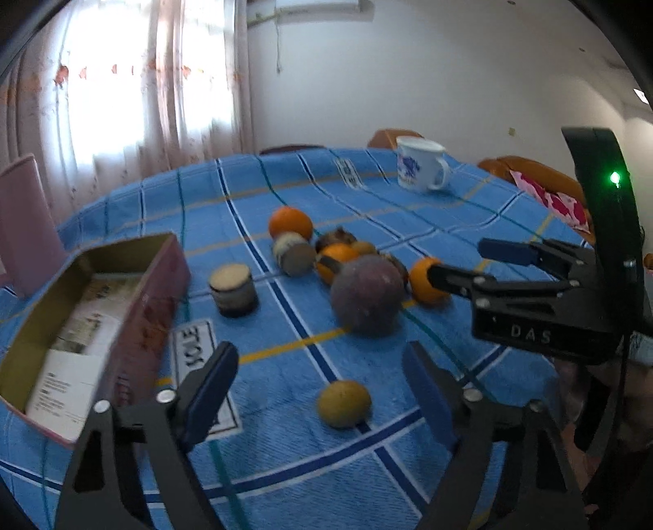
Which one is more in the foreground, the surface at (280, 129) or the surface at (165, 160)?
I'd say the surface at (165, 160).
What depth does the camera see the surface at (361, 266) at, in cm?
Looks like 15.1 cm.
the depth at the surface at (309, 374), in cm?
I'd estimate 13.9 cm.
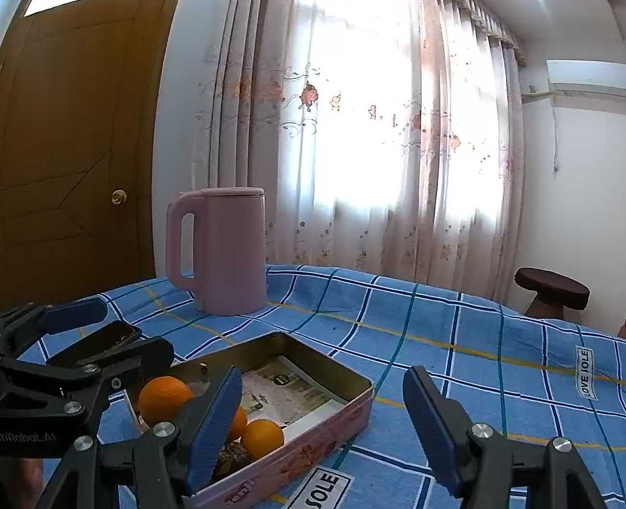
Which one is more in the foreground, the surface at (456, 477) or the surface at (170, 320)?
I'd say the surface at (456, 477).
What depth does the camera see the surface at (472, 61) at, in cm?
Looks like 152.0 cm.
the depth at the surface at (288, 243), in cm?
I'd estimate 120.0 cm.
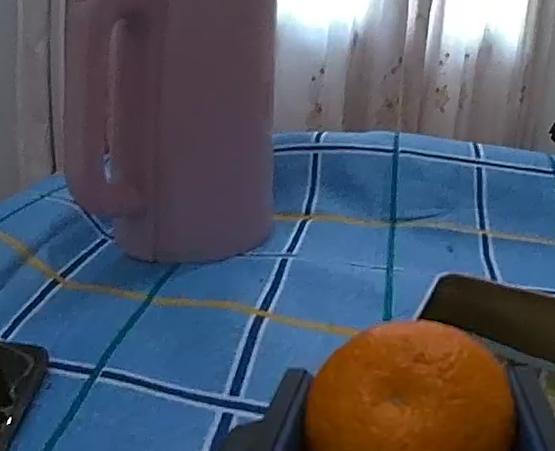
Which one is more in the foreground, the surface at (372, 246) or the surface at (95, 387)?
I'd say the surface at (95, 387).
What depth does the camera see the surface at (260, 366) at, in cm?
Looks like 25.4 cm.
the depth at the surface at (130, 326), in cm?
I'd estimate 28.9 cm.
